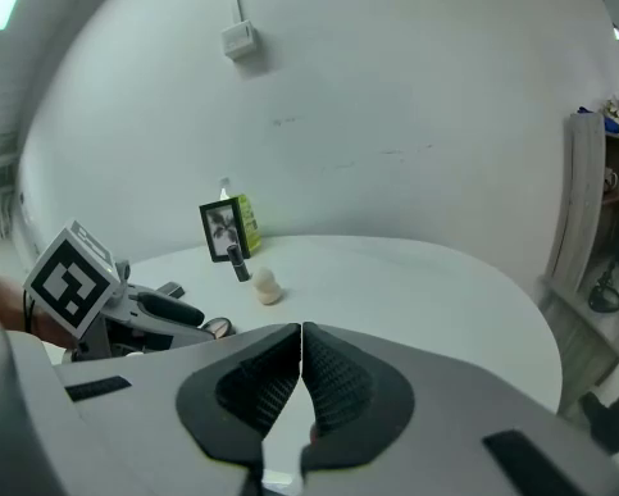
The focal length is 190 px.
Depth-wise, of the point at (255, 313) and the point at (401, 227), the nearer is the point at (255, 313).
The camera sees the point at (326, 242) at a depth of 467 mm.
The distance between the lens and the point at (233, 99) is 435 mm.
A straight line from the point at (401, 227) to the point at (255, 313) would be 448 mm long.
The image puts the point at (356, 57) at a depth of 350 mm.
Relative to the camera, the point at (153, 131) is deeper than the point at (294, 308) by 215 mm.
